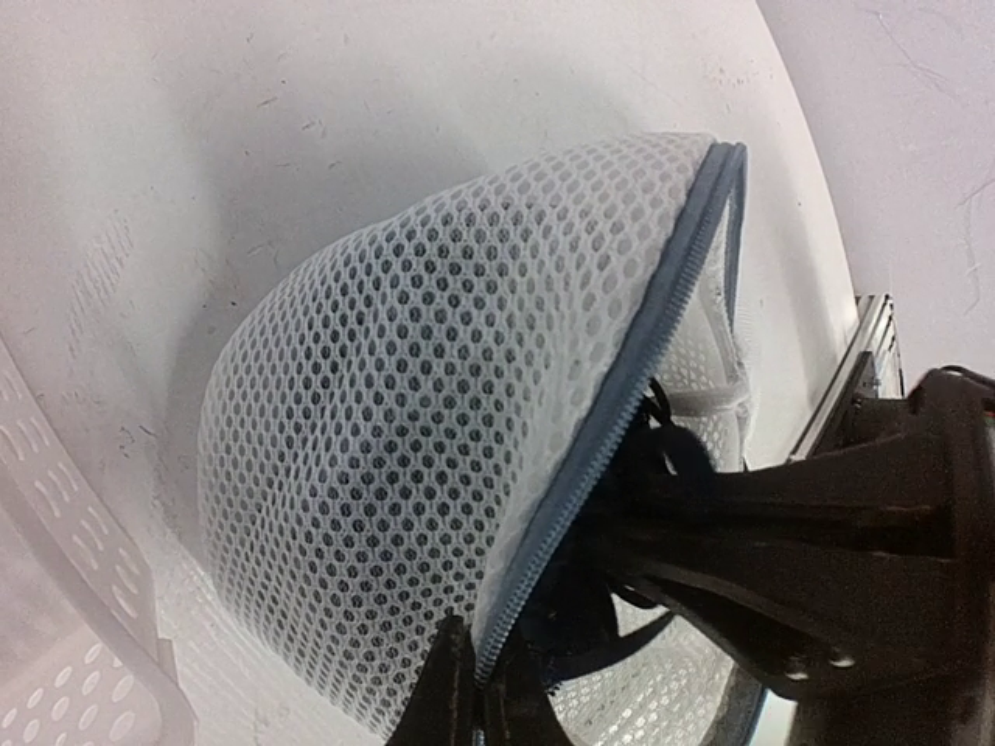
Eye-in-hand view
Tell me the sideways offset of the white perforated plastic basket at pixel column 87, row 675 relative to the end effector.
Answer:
0.136 meters to the left or so.
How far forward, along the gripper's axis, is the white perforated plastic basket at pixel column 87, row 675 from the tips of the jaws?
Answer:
Close to 0.006 meters.
